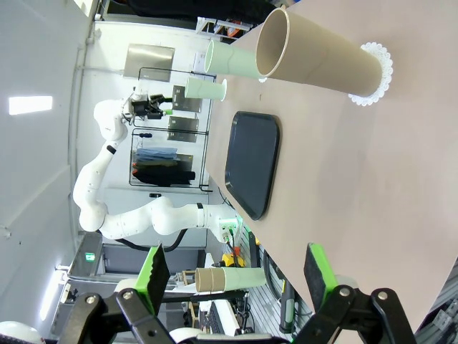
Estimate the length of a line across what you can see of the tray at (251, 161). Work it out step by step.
True span ≈ 26.3 cm
Opposite edges: (245, 211), (258, 113)
Span in the image = √((258 - 245)² + (211 - 113)²) = 99 px
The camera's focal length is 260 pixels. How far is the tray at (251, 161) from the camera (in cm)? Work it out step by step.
Depth = focal length × true span / span in the image = 260 × 26.3 / 99 = 69.1 cm
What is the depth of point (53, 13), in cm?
211.7
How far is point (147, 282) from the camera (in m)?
0.107
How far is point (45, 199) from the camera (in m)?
2.832
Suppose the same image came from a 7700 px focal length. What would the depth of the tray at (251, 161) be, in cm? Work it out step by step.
Depth = focal length × true span / span in the image = 7700 × 26.3 / 99 = 2045.6 cm
